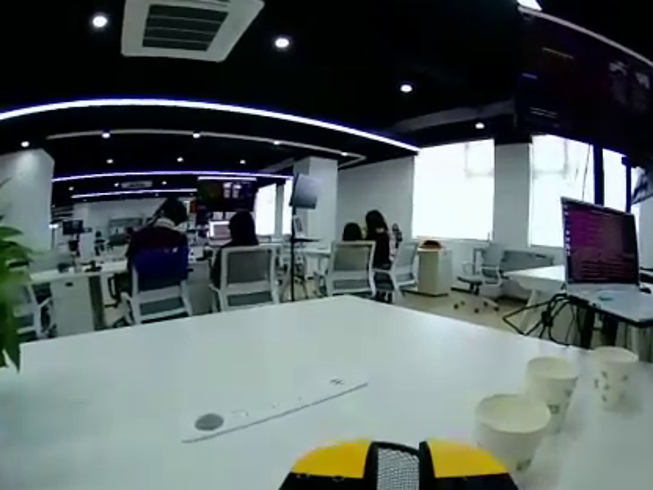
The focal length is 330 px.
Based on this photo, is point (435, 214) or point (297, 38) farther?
point (435, 214)

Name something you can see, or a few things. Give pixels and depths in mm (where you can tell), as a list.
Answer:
- screen [600,242]: 666 mm
- white power strip [278,407]: 420 mm
- cups [512,429]

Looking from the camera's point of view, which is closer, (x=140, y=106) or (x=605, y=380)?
(x=605, y=380)

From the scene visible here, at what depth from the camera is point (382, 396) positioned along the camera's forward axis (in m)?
0.445

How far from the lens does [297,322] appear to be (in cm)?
86.5

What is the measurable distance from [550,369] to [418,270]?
172.51 inches

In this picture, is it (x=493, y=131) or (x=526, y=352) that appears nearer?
(x=526, y=352)

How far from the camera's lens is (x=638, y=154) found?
0.592 metres

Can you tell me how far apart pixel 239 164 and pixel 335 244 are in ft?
13.423

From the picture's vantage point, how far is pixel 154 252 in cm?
215.2

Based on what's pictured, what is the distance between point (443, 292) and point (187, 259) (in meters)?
3.434

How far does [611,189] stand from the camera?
2.861m

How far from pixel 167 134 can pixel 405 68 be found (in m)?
3.939

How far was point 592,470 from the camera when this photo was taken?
202mm

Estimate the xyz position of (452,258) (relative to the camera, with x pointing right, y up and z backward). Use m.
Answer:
(1.872, -0.173, -4.697)

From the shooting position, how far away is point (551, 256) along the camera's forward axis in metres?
3.683

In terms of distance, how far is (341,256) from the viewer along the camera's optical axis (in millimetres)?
3079

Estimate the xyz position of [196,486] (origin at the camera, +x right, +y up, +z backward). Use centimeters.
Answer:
(-14.4, -22.6, -24.9)
